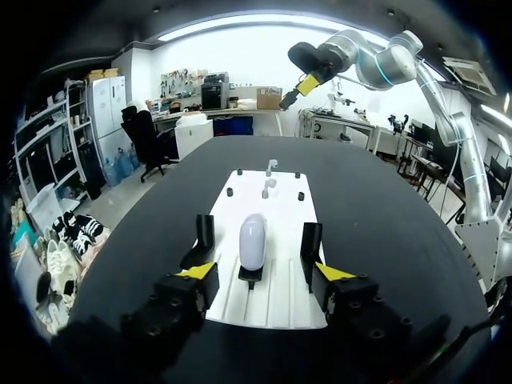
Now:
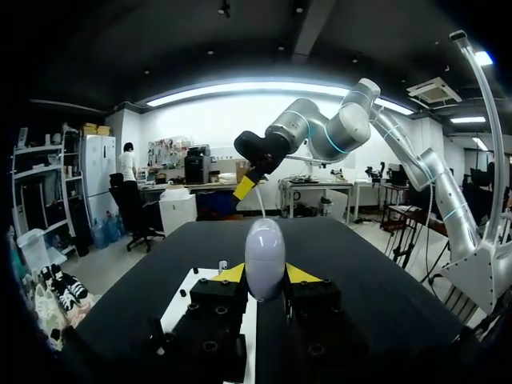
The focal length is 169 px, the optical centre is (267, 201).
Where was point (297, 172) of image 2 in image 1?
[320, 104]
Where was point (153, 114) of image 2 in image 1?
[164, 48]
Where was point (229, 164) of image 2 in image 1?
[248, 91]
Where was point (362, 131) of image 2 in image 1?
[411, 70]
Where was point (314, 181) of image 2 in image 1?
[336, 115]
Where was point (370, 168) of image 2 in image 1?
[393, 117]
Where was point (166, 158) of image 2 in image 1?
[181, 88]
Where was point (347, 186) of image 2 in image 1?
[369, 127]
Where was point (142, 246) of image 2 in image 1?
[155, 175]
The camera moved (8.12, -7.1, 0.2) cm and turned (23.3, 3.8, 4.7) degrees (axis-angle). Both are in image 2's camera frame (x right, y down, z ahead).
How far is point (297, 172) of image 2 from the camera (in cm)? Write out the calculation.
Match in image 1: (320, 104)
Lens distortion: too large to triangulate
Depth: about 306.4 cm
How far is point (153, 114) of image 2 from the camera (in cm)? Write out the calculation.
Match in image 1: (164, 48)
Lens distortion: too large to triangulate
Depth: about 281.2 cm
